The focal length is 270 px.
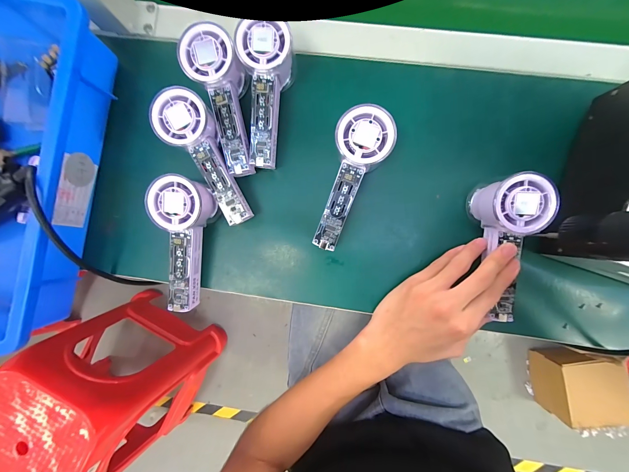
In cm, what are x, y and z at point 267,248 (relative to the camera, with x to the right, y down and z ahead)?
(-5.7, 1.5, 32.3)

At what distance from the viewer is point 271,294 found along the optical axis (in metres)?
0.320

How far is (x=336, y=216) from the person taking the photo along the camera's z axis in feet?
0.917

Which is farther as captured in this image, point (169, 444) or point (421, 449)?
point (169, 444)

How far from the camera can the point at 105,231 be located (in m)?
0.339

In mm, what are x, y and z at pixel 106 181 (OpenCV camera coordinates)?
(-266, -70, 339)

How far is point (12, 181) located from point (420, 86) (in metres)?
0.459

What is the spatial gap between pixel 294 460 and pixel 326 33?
1.752ft

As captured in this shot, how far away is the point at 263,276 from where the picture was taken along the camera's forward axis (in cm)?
32.2

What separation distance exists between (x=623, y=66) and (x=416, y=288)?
34.7cm

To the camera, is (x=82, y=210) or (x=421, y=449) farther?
(x=421, y=449)

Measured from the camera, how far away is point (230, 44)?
0.880 ft

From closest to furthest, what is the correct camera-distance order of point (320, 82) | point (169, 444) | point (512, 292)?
point (512, 292)
point (320, 82)
point (169, 444)

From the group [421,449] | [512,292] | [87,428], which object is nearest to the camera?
[512,292]

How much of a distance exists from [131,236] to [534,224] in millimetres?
461

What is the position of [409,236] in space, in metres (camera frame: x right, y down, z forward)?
(0.112, 0.001, 0.314)

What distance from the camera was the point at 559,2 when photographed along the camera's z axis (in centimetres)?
136.0

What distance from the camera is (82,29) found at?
270 millimetres

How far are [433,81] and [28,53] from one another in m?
0.481

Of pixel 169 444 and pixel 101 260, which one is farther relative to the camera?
pixel 169 444

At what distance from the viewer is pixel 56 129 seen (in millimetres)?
265

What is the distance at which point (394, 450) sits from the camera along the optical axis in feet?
1.164

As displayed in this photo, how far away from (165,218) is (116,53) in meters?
0.239
